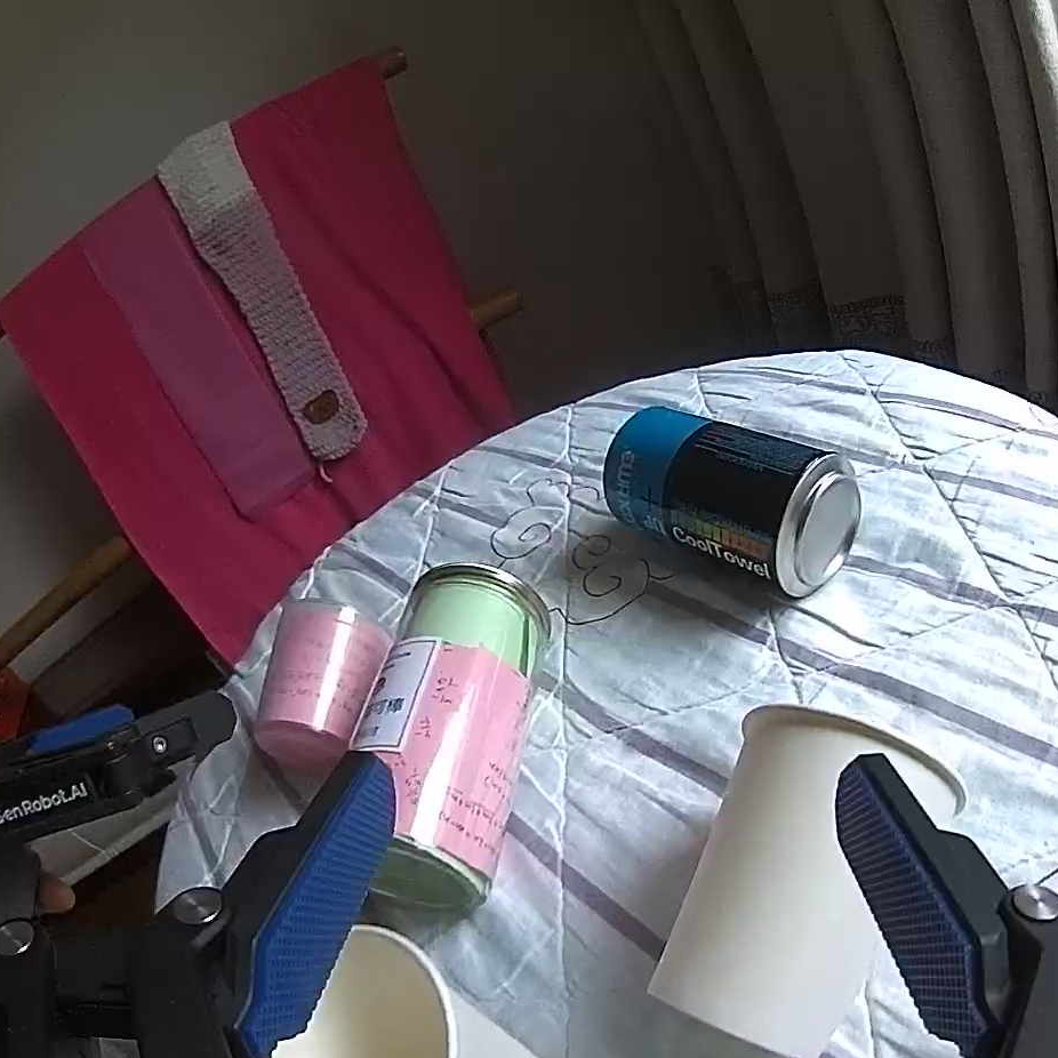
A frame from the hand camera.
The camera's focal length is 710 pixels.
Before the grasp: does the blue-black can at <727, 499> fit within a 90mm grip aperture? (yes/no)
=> Yes.
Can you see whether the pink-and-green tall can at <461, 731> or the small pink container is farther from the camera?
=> The small pink container.
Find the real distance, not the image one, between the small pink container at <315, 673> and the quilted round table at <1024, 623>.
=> Around 305mm.
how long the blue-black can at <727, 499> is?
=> Around 123mm.
